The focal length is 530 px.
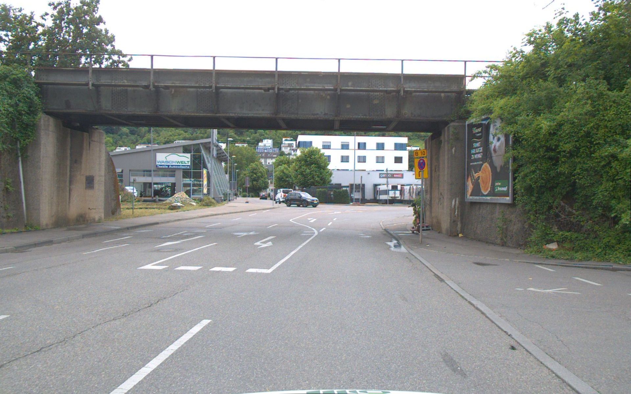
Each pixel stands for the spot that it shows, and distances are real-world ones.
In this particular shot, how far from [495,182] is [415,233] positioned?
5.67 metres

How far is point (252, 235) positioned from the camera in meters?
21.1

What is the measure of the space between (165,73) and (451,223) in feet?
41.6

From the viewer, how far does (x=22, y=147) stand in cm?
2047

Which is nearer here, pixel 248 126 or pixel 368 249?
pixel 368 249

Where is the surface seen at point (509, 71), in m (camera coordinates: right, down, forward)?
(6.39, -3.95, 17.93)

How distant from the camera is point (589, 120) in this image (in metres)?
13.6

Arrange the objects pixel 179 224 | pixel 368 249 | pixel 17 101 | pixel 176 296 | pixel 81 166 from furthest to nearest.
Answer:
pixel 179 224 > pixel 81 166 > pixel 17 101 > pixel 368 249 > pixel 176 296

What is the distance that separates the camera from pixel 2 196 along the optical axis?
762 inches

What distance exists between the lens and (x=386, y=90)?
2054 centimetres

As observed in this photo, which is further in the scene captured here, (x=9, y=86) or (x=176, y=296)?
(x=9, y=86)

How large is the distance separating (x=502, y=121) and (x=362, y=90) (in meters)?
6.57

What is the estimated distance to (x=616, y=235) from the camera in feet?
43.3

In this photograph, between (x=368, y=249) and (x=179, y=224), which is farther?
(x=179, y=224)

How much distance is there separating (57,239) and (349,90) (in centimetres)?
1197

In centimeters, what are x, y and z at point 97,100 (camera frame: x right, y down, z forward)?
(-909, -362, 2161)

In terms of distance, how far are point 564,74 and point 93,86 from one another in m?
17.2

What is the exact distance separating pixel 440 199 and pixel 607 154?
9.66 m

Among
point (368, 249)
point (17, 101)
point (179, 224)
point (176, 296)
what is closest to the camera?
point (176, 296)

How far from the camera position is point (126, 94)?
70.8ft

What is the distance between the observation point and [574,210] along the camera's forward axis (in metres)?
14.2

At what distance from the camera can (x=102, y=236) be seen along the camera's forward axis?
2133 cm

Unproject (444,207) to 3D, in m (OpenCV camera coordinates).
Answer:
(5.05, 0.55, 21.58)
